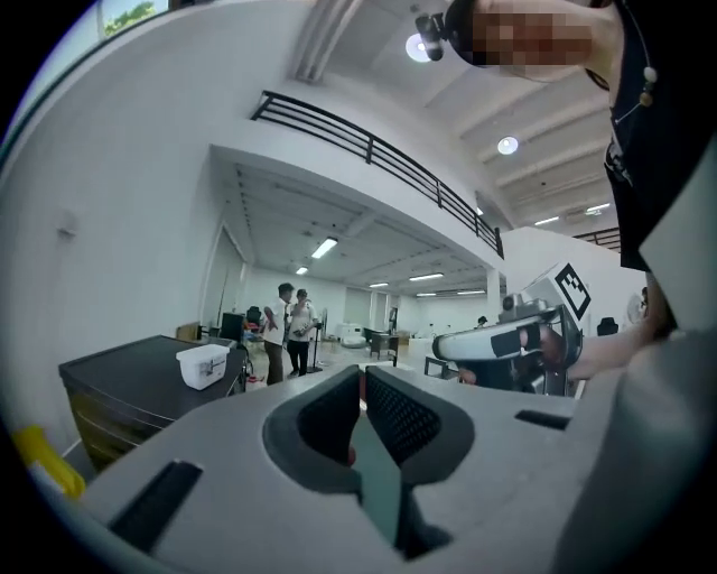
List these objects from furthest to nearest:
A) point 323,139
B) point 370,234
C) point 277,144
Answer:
point 370,234, point 323,139, point 277,144

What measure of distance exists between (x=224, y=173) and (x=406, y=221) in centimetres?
227.7

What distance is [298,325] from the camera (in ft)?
8.329

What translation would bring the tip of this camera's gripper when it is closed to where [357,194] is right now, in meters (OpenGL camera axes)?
(-0.032, 1.021, -1.568)

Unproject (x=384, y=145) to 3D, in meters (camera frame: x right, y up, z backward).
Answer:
(0.366, 2.084, -2.081)

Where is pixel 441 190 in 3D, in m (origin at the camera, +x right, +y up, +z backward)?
(1.526, 1.778, -2.738)

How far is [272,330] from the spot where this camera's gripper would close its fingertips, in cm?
235.3

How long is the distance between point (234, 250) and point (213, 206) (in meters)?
2.148

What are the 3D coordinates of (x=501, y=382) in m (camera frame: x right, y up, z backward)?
(0.158, -0.110, -0.141)

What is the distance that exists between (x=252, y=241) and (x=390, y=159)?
354.8 centimetres

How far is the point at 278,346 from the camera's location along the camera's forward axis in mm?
2063

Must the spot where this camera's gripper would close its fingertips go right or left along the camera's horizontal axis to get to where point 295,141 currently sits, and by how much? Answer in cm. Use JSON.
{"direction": "left", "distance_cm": 64.3}

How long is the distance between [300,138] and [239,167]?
0.854 metres

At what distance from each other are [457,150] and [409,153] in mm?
1986

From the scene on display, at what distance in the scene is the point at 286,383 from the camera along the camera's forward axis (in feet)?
0.249

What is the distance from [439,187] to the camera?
266.6 cm

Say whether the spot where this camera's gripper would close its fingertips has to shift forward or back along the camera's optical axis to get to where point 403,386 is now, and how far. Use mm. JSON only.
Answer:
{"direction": "back", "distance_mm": 33}

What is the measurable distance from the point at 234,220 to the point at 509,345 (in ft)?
11.072

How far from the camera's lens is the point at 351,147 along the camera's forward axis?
1817 mm

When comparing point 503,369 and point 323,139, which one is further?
point 323,139

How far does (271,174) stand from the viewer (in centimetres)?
166.3

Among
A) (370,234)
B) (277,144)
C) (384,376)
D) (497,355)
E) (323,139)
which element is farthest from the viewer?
(370,234)

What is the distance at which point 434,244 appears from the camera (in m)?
3.119

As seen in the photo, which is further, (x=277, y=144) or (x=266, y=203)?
(x=266, y=203)

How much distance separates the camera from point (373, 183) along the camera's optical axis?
172.0 centimetres

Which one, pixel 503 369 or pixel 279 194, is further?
pixel 279 194

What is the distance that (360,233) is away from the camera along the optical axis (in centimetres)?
304.1
